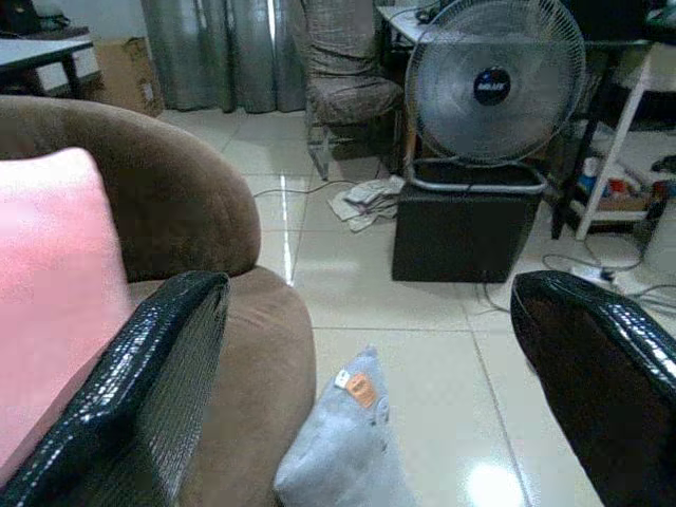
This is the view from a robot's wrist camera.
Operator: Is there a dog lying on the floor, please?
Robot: No, there isn't.
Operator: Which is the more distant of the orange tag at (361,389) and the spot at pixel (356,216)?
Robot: The spot at pixel (356,216)
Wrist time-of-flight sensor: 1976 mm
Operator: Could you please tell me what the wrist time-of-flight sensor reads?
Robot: It reads 1976 mm.
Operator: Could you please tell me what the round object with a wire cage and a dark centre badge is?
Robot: It is an electric fan.
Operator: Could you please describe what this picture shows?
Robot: The picture shows a tiled room seen between two dark gripper fingers, with a brown padded seat, a grey cloth item on the floor, a fan on a black box, a covered chair and some desks.
